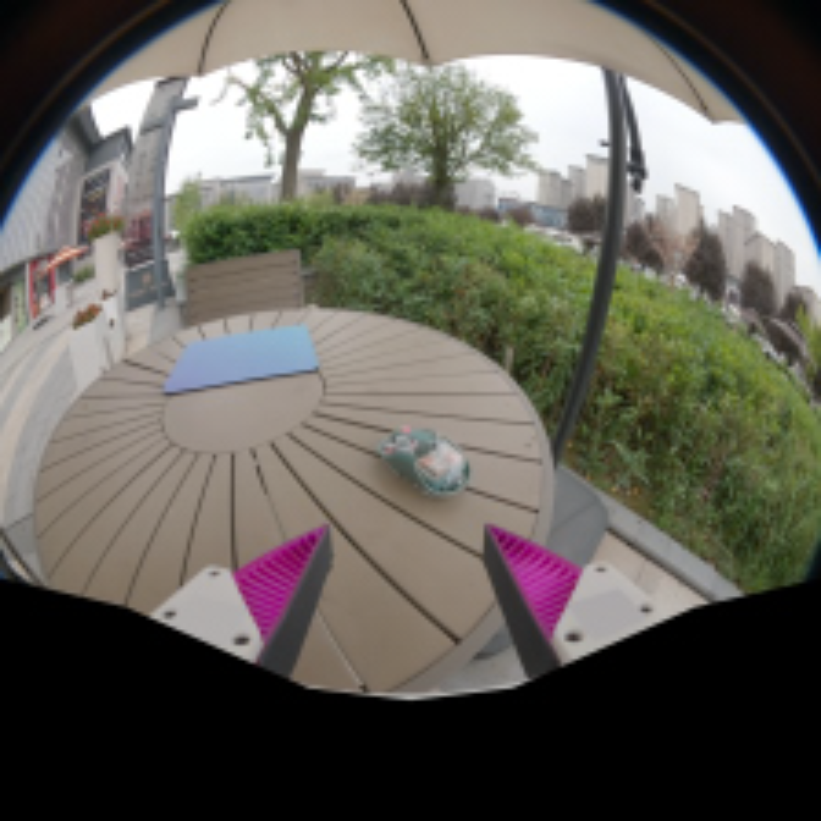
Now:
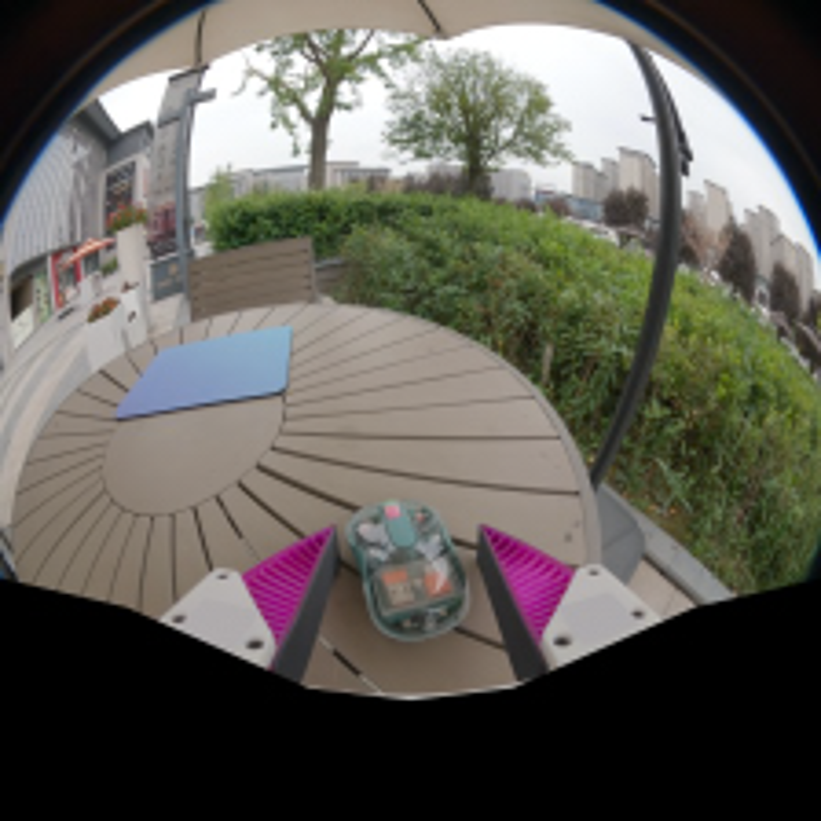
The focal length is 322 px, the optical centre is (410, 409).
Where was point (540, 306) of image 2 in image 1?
[502, 312]
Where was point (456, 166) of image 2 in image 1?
[421, 177]
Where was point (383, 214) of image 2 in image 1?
[352, 226]
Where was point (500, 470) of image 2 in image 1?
[478, 413]
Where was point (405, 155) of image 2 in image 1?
[373, 167]
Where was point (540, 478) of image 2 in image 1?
[505, 417]
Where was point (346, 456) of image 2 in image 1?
[376, 406]
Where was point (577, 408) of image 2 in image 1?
[537, 402]
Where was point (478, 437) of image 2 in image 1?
[461, 395]
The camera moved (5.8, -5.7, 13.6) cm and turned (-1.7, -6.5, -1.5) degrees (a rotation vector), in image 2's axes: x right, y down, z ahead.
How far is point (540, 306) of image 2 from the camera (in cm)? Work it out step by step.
Match in image 1: (502, 312)
Lens distortion: too large to triangulate
Depth by eye ≈ 160.4 cm
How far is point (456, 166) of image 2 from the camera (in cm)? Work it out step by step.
Match in image 1: (421, 177)
Lens distortion: too large to triangulate
Depth by eye ≈ 501.1 cm
